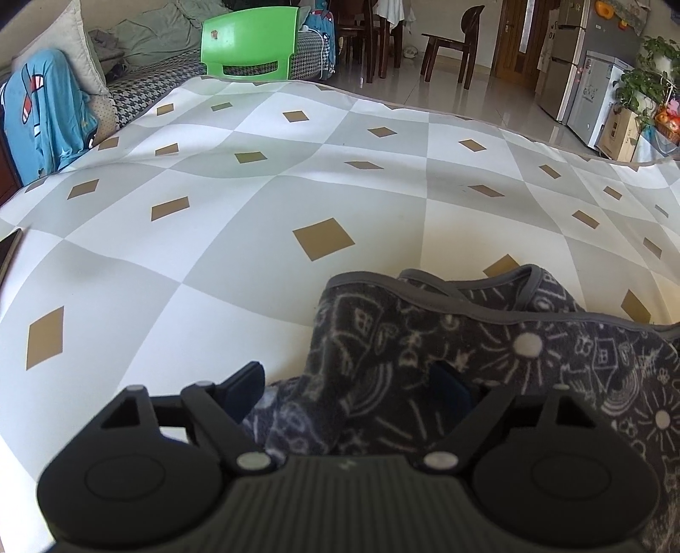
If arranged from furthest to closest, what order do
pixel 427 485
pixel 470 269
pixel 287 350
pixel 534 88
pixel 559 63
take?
pixel 534 88, pixel 559 63, pixel 470 269, pixel 287 350, pixel 427 485

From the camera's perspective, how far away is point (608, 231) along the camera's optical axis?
0.346 metres

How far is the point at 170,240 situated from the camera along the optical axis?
9.61 inches

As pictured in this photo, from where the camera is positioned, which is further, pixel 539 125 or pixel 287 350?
pixel 539 125

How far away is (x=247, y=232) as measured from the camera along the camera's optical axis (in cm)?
26.4

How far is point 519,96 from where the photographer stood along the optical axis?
7.695ft

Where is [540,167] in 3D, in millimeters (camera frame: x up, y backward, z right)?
(239, -490, 367)

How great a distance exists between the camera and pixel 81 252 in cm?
21.5

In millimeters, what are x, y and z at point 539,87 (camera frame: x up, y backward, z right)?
(2125, -2303, 1981)

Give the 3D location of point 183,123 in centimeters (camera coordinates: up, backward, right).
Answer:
(33.7, -50.0, -32.5)

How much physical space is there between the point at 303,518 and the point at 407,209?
301 millimetres

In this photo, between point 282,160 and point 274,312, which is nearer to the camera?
point 274,312

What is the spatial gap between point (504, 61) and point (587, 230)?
4.343m

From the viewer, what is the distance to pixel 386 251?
0.269 meters

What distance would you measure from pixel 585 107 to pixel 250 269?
2.534 meters

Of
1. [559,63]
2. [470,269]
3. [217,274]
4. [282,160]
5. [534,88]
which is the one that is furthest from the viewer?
[534,88]

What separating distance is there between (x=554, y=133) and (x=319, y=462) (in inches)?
95.52

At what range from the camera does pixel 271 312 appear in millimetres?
217

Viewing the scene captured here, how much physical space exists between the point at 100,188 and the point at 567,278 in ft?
1.802

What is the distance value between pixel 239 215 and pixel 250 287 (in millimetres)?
90

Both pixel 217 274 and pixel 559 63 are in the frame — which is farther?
pixel 559 63

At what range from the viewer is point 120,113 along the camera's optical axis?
47.5 centimetres

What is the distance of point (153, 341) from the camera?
18.1 cm
